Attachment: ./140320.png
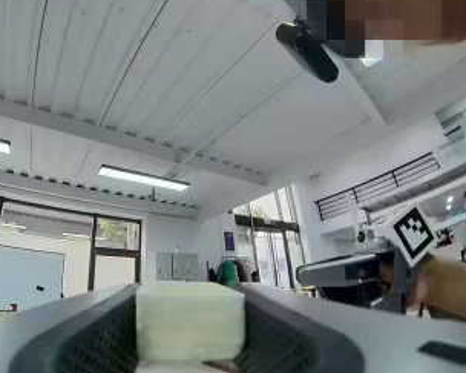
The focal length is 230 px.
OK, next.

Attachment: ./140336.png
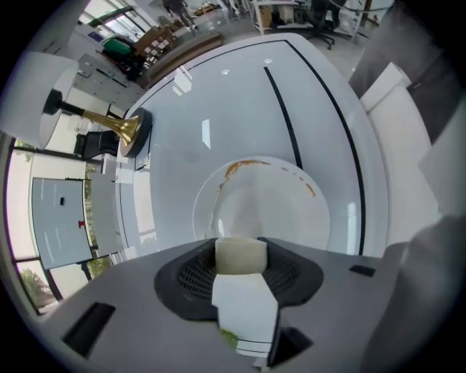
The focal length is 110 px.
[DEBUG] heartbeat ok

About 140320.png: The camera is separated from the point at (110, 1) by 1.1 m.
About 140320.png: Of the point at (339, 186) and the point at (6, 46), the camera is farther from the point at (339, 186).
